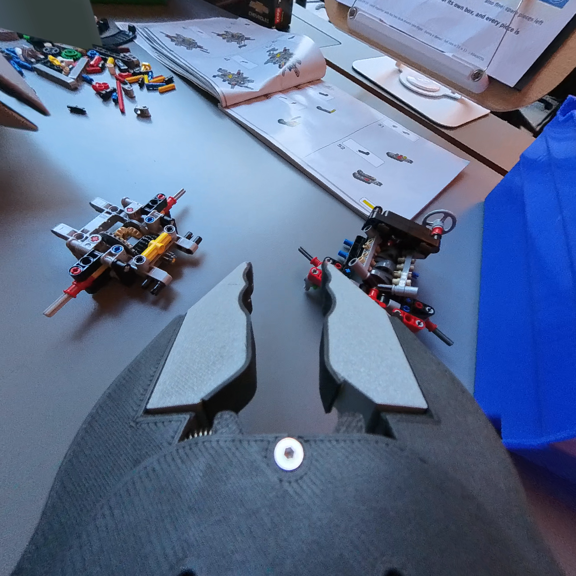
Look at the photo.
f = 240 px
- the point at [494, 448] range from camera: 2 inches
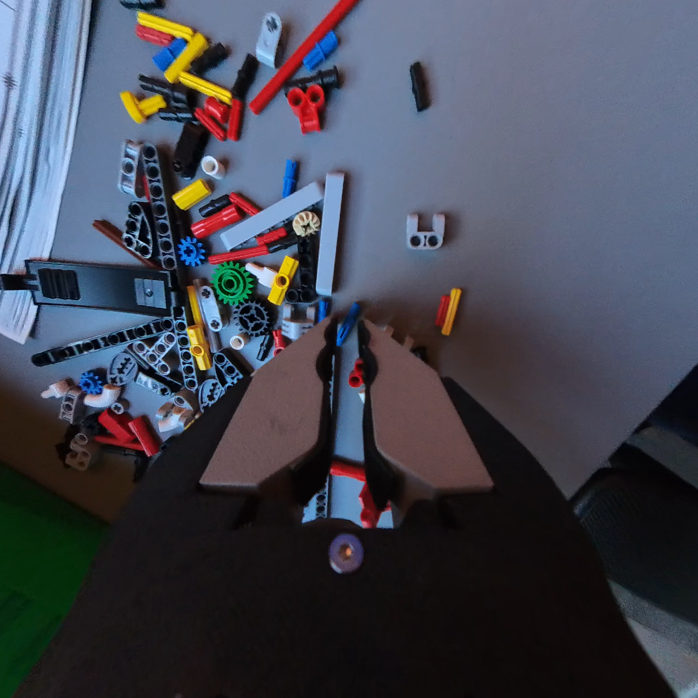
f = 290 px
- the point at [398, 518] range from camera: 3 inches
